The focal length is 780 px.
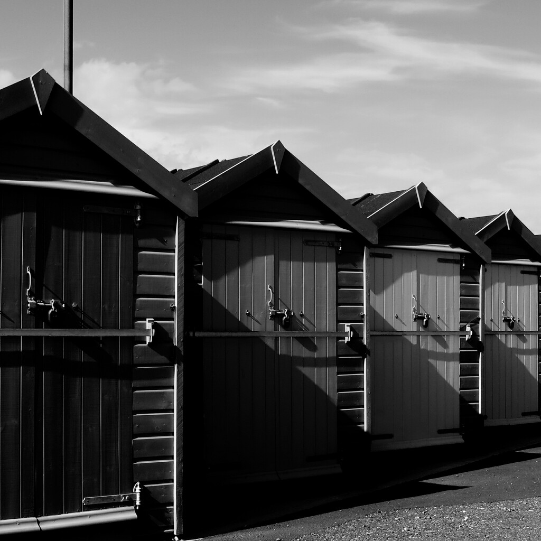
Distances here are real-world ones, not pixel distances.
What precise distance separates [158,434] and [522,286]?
8720 mm

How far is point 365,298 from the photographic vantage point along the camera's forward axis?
10.3m

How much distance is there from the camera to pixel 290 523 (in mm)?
8523

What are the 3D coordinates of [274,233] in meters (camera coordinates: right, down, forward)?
(0.06, -0.47, 9.72)

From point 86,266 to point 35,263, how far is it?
0.49 metres

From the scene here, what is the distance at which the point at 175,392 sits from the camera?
311 inches

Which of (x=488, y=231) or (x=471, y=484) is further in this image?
(x=488, y=231)

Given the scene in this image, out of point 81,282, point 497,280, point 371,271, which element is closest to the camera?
point 81,282

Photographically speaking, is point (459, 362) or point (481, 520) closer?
point (481, 520)

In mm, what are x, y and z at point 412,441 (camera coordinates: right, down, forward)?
(2151, 2600, 11773)

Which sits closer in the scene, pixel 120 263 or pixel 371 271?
pixel 120 263

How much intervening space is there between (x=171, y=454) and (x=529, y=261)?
29.0ft

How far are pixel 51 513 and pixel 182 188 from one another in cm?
338

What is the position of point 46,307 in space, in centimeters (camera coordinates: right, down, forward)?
(-210, 34, 728)

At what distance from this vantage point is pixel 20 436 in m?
7.15

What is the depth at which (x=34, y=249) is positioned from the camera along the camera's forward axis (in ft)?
23.9

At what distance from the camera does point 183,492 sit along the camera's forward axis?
7.88 metres

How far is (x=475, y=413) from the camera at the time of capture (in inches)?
500

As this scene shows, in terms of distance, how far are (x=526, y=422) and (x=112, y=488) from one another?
8.97 metres

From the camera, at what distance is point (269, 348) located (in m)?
9.60

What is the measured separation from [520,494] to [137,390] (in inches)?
204

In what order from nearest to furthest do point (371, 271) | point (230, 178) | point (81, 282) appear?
point (81, 282) < point (230, 178) < point (371, 271)

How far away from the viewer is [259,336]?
9523mm
